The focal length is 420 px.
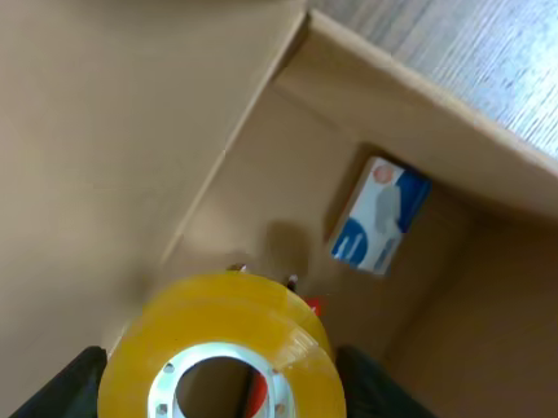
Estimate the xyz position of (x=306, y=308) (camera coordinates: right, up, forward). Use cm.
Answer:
(0.5, -2.1, 9.0)

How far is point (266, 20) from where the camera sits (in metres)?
0.109

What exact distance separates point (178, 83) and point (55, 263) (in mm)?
63

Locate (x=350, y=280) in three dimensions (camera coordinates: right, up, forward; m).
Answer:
(0.037, -0.038, 0.227)

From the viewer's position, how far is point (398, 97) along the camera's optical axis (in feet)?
0.416

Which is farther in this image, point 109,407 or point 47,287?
point 47,287

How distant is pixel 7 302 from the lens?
117mm

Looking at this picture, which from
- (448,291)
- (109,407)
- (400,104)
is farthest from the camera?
(448,291)

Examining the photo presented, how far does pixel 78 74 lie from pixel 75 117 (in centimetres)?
1.2

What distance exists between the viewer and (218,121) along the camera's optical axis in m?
0.112

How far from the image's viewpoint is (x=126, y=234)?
11.4cm

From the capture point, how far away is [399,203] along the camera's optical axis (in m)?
0.206

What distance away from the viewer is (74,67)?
0.112m

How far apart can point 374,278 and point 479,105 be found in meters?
0.101

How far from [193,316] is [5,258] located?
0.076 meters

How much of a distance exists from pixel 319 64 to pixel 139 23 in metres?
0.056

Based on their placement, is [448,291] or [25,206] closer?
[25,206]

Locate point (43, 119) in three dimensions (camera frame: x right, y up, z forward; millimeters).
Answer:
(-68, 26, 113)

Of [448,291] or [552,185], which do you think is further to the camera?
[448,291]

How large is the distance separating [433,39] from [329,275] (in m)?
0.126

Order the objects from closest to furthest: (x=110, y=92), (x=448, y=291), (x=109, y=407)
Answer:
(x=109, y=407), (x=110, y=92), (x=448, y=291)

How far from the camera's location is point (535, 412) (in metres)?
0.148

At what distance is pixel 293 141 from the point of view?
0.212 metres
